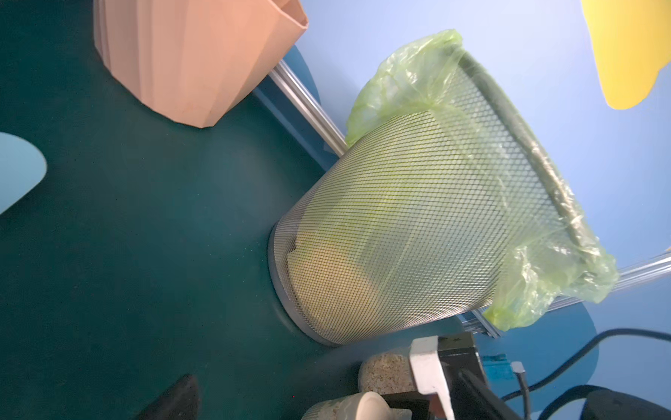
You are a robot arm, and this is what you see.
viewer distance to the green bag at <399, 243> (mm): 227
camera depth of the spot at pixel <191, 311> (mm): 220
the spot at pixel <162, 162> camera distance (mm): 272
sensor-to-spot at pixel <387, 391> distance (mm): 296
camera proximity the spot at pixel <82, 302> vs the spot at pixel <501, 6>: spot at pixel <82, 302>
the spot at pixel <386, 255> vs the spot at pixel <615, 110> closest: spot at pixel <386, 255>
